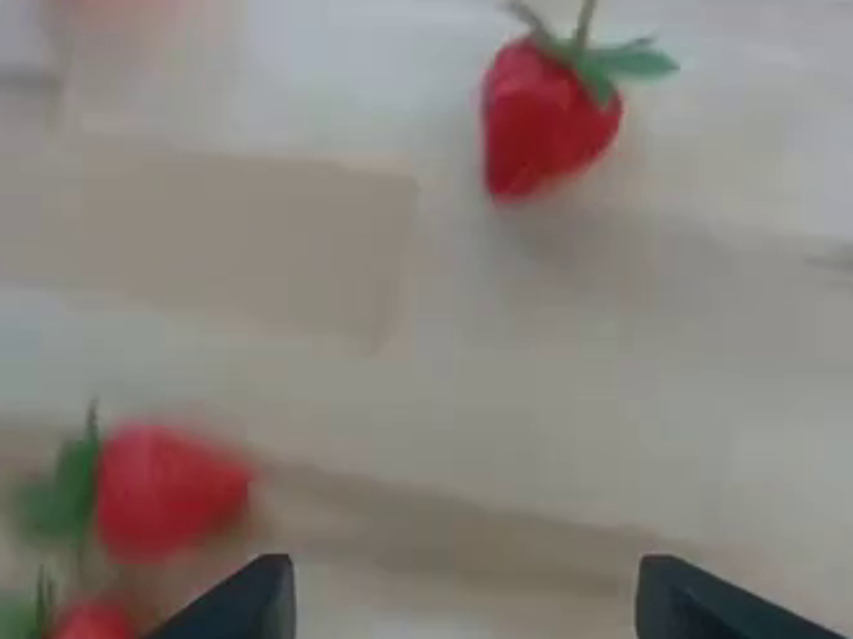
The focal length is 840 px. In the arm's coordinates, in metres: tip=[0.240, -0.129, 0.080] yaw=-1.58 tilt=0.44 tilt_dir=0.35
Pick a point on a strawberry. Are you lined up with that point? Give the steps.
Strawberry: at (552, 104)
Going straight down, the gripper lands at: (516, 543)
Offset right in the picture ≈ 0.009 m
Offset up in the picture ≈ 0.094 m
Picture right, in the arm's axes = (cos(yaw), sin(yaw)) = (cos(-1.58), sin(-1.58)) = (-0.009, -1.000)
Picture up, in the arm's axes = (-sin(yaw), cos(yaw)) = (1.000, -0.009)
Move = offset right × picture right + offset up × picture up = 0.009 × (-0.009, -1.000) + 0.094 × (1.000, -0.009) = (0.094, -0.010) m
New position = tip + move = (0.240, -0.129) + (0.094, -0.010) = (0.334, -0.139) m
Distance to move = √(0.094² + (-0.010)²) = 0.095 m
Lined up (within 0.02 m)? 0.095 ≥ 0.02, so no
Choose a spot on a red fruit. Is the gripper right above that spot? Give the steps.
Red fruit: at (173, 485)
Going straight down, the gripper lands at: (516, 543)
Offset right in the picture ≈ -0.074 m
Offset up in the picture ≈ 0.013 m
Picture right, in the arm's axes = (cos(yaw), sin(yaw)) = (cos(-1.58), sin(-1.58)) = (-0.009, -1.000)
Picture up, in the arm's axes = (-sin(yaw), cos(yaw)) = (1.000, -0.009)
Move = offset right × picture right + offset up × picture up = -0.074 × (-0.009, -1.000) + 0.013 × (1.000, -0.009) = (0.014, 0.074) m
New position = tip + move = (0.240, -0.129) + (0.014, 0.074) = (0.254, -0.055) m
Distance to move = √(0.014² + 0.074²) = 0.075 m
Lined up (within 0.02 m)? 0.075 ≥ 0.02, so no
